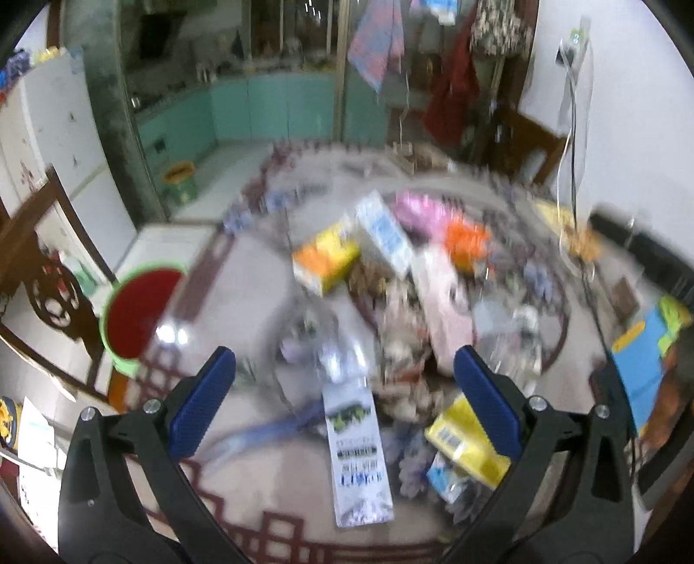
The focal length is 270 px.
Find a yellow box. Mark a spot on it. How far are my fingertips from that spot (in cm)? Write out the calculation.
Where the fingertips would meet: pixel (345, 342), depth ≈ 13.1 cm
Yellow box: pixel (324, 261), depth ≈ 34.9 cm
Forward = object depth - fingertip depth = 34.9 - 13.1 = 21.8 cm
Right of the fingertips ≈ -2.8 cm
Down from the fingertips ≈ -4.9 cm
Total distance = √(forward² + right² + down²) = √(21.8² + (-2.8)² + (-4.9)²) = 22.5 cm
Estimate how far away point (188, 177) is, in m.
1.609
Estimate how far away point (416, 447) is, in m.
0.233
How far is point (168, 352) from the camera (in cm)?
28.0
